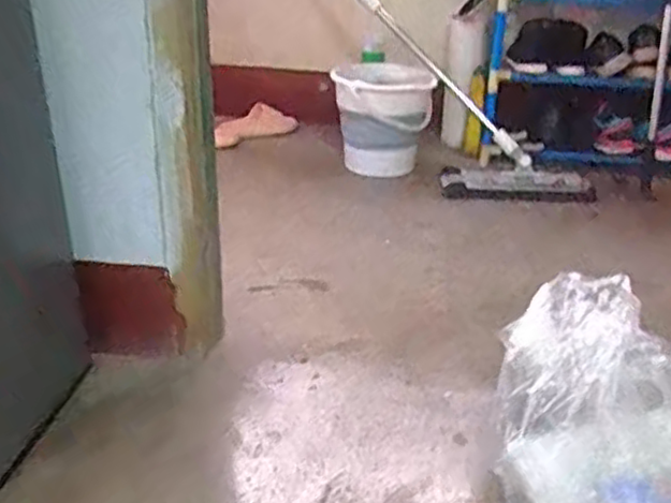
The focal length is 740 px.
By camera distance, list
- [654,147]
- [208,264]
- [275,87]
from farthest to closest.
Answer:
1. [275,87]
2. [654,147]
3. [208,264]

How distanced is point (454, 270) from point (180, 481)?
65.6 cm

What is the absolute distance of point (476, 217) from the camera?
156.3cm

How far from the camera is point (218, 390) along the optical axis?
1.05m

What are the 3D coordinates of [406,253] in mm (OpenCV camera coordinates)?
(137, 4, 1433)

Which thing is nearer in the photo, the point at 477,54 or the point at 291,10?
the point at 477,54

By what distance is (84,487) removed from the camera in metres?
0.89

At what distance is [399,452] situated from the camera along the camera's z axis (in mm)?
953

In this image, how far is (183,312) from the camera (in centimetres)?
108.2

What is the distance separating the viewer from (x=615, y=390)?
0.84 m

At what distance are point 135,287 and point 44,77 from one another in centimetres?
30.7

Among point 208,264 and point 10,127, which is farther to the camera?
point 208,264

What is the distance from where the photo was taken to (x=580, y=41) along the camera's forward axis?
1636 millimetres

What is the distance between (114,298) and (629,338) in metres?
0.69

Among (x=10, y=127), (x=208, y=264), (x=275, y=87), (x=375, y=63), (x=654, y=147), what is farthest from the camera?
(x=275, y=87)

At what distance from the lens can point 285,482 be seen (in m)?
0.91

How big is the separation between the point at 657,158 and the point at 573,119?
0.20 meters

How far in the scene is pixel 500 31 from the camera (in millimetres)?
1680

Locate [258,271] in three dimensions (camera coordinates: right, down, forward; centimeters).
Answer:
(-13.7, 3.6, 132.9)

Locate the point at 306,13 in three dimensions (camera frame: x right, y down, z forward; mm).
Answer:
(-77, -635, 1993)

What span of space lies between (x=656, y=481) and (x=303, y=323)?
58.3cm

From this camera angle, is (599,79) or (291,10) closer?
(599,79)

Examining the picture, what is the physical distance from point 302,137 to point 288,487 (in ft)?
4.07
